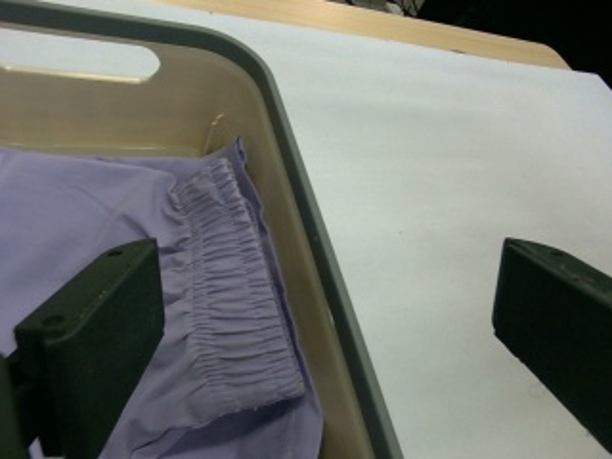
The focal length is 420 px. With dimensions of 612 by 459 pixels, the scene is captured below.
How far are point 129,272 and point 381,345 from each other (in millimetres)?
212

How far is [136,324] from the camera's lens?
80 mm

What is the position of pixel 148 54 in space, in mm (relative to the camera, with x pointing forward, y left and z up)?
(324, 126, 140)

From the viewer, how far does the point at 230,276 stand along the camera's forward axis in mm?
185

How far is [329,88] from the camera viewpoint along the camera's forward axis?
0.39 meters

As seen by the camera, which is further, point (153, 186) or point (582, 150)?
point (582, 150)

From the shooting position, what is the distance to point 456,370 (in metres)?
0.27

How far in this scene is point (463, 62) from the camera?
1.698 ft

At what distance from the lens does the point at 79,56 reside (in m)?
0.30

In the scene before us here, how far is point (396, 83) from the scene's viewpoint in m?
0.43

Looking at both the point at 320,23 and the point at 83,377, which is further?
the point at 320,23

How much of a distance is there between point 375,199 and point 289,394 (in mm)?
193

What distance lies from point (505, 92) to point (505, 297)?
0.50 metres

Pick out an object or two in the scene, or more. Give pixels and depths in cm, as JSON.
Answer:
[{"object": "garment", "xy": [35, 218], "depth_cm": 20.7}]

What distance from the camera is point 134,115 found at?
247 millimetres

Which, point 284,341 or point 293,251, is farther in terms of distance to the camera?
point 293,251

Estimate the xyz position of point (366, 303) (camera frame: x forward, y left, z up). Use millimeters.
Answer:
(275, -40, -49)

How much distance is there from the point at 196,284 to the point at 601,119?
0.62m
